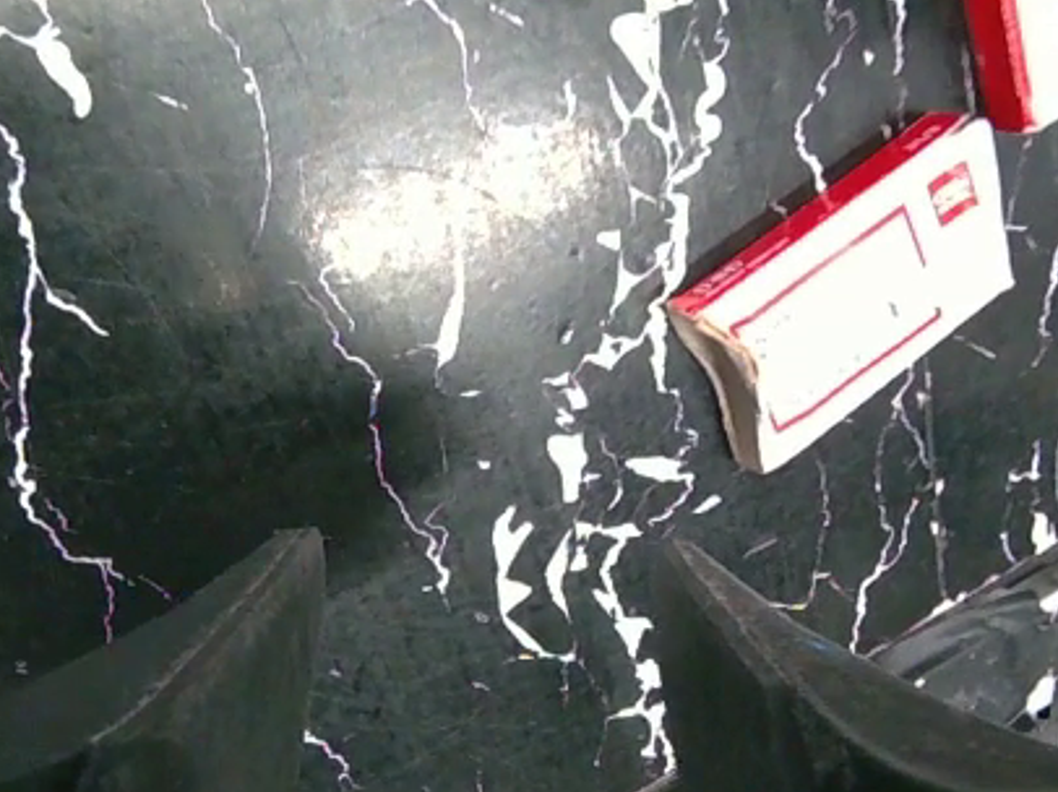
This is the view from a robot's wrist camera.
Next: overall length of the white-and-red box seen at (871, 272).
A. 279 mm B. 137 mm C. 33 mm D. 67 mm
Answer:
D. 67 mm
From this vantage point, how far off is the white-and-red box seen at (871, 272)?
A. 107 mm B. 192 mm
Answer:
B. 192 mm
